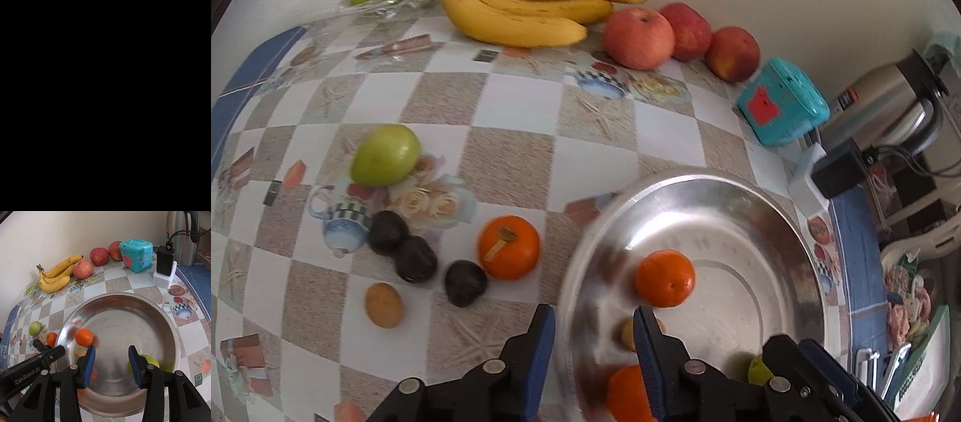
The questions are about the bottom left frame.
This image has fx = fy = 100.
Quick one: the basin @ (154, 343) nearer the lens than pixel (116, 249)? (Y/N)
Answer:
Y
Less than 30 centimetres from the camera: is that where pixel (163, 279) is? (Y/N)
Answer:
Y
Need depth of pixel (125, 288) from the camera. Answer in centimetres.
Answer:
About 24.9 centimetres from the camera.
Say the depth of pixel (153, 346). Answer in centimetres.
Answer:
Roughly 16.0 centimetres.
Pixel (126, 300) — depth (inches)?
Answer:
It's 7.9 inches away.
